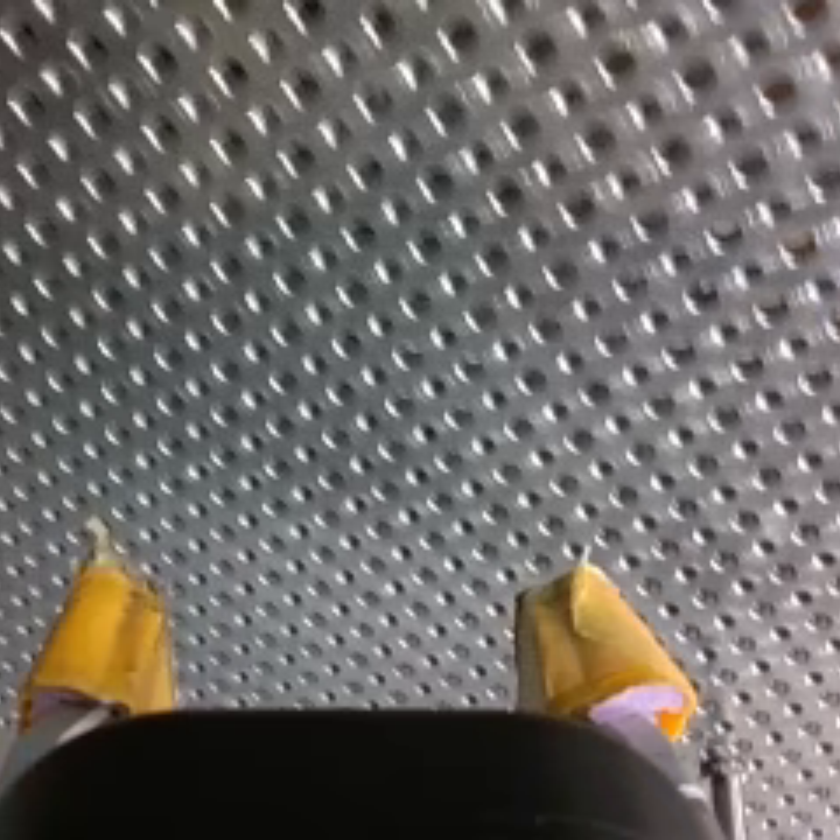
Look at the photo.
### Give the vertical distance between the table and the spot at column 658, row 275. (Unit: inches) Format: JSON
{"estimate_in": 0.0}

